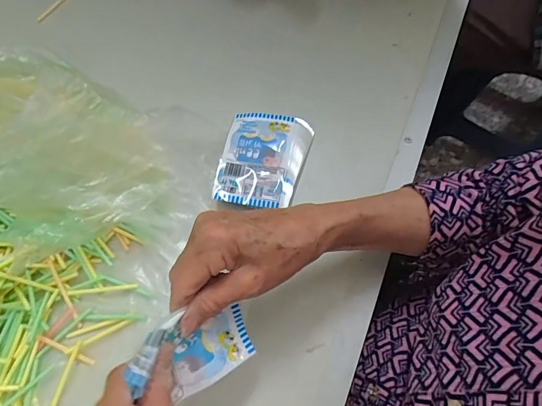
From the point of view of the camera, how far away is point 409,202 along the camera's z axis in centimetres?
32.0

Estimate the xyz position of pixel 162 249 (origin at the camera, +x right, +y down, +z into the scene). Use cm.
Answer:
(-10.1, 4.3, 35.9)

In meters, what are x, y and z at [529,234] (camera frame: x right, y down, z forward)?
(0.170, 0.021, 0.265)

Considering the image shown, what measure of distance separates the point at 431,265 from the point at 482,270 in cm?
5.7

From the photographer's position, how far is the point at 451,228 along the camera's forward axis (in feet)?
1.06

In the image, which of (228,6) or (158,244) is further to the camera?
(228,6)

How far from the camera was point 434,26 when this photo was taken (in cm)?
55.1

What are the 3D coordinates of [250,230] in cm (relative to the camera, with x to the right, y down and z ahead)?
(-1.4, 1.8, 25.3)

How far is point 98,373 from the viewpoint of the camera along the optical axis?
1.114 ft

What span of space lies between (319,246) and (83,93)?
212 millimetres

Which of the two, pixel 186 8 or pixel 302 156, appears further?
pixel 186 8

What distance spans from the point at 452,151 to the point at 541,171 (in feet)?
3.00

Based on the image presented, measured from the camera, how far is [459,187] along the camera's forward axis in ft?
1.10

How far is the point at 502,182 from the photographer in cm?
32.5

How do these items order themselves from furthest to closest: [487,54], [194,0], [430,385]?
1. [487,54]
2. [194,0]
3. [430,385]

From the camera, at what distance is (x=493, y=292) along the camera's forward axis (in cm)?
27.8

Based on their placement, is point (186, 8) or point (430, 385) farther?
point (186, 8)

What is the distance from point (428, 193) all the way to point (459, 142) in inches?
36.26

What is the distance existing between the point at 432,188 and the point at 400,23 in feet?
1.03

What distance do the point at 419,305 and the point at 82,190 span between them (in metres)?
0.33

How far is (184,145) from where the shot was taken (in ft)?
1.30

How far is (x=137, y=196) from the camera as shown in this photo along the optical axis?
0.34m

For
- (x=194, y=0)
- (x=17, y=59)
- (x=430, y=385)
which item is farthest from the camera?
(x=194, y=0)
